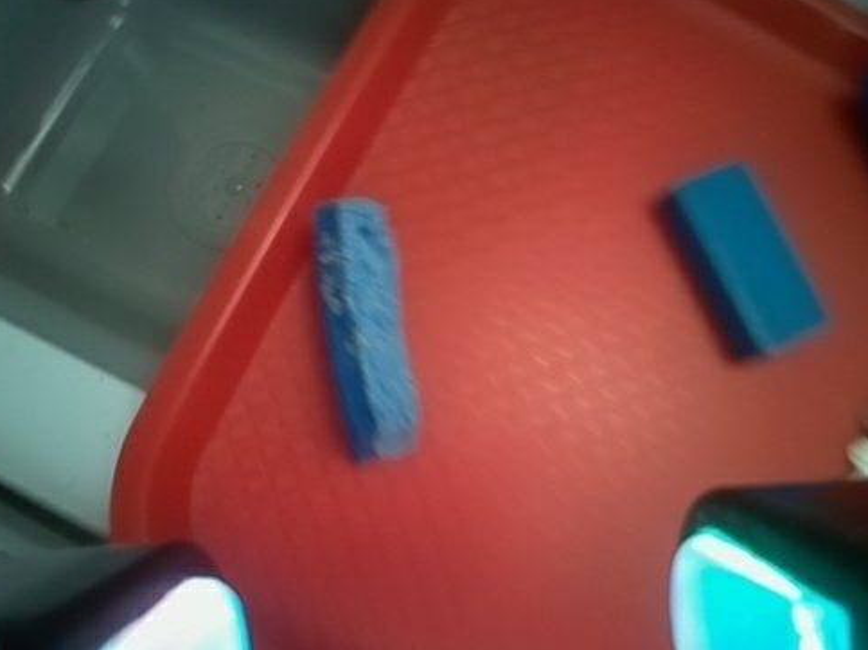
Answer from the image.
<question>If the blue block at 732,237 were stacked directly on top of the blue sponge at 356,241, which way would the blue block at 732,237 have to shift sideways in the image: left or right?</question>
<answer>left</answer>
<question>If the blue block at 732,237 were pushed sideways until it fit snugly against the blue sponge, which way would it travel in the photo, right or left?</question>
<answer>left</answer>
